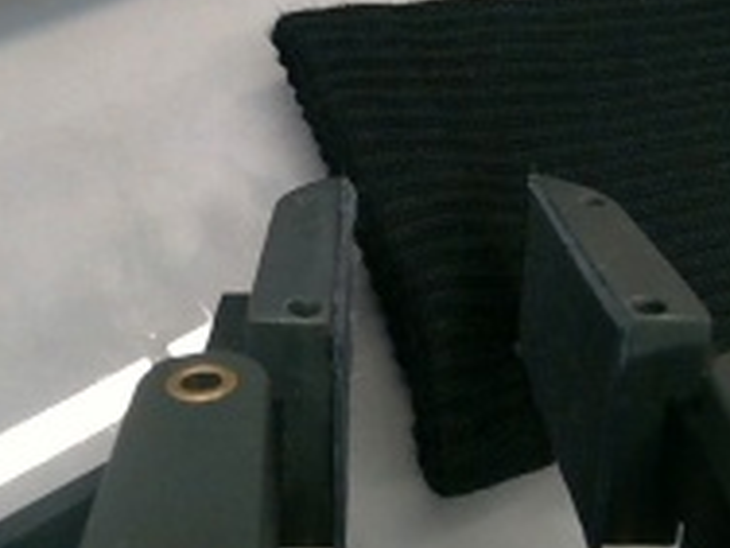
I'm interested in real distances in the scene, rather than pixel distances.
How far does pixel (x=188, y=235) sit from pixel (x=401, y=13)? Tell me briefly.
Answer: The straight-line distance between pixel (x=401, y=13) and pixel (x=188, y=235) is 0.04 meters.
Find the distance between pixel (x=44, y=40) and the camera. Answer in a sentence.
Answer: In this image, the depth of pixel (x=44, y=40) is roughly 0.13 meters.
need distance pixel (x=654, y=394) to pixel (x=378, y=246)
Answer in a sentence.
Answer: The segment joining pixel (x=654, y=394) and pixel (x=378, y=246) has a length of 0.04 meters.
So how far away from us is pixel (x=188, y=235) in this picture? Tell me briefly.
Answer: The image puts pixel (x=188, y=235) at a depth of 0.12 meters.
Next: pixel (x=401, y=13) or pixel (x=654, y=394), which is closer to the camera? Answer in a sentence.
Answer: Of pixel (x=401, y=13) and pixel (x=654, y=394), the one in front from the camera's view is pixel (x=654, y=394).
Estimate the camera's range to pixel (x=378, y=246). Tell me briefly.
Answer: In camera coordinates, pixel (x=378, y=246) has a depth of 0.10 meters.
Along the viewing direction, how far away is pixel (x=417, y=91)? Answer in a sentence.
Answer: Seen from the camera, pixel (x=417, y=91) lies at a depth of 0.11 meters.
